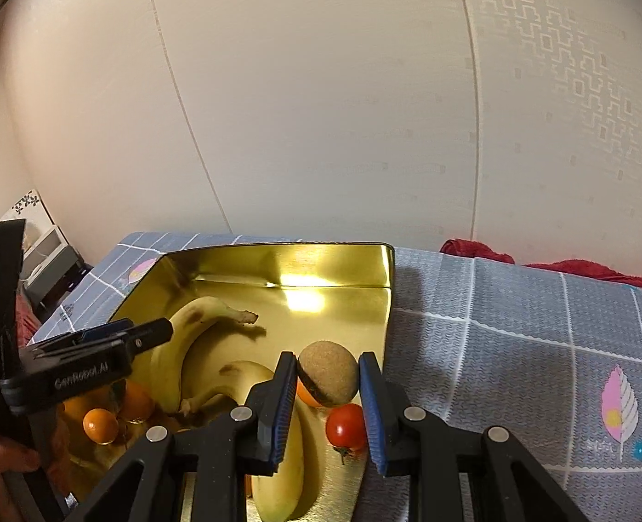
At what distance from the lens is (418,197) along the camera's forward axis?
0.295 meters

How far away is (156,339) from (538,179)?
35.9 cm

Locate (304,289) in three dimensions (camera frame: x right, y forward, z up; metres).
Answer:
(-0.016, 0.277, -0.028)

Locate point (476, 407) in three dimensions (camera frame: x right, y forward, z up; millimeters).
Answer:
(105, 149, -96)

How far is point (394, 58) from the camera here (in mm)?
209

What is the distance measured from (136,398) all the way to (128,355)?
0.094 metres

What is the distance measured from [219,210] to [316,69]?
0.297 metres

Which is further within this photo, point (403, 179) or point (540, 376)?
point (403, 179)

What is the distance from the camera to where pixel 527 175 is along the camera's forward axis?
21.5 centimetres

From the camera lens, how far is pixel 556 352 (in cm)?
15.7

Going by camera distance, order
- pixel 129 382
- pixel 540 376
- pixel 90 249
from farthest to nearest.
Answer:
pixel 90 249
pixel 129 382
pixel 540 376

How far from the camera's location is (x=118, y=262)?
0.460m

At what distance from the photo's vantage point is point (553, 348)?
0.526 ft

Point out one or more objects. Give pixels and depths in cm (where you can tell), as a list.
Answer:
- banana (281, 459)
- brown kiwi (327, 379): 10.4 cm
- tomato (345, 427): 14.2 cm

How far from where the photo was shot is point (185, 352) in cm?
23.0

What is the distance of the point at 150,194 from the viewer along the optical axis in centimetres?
53.1

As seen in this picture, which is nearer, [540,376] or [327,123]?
[540,376]

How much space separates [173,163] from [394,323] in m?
0.453
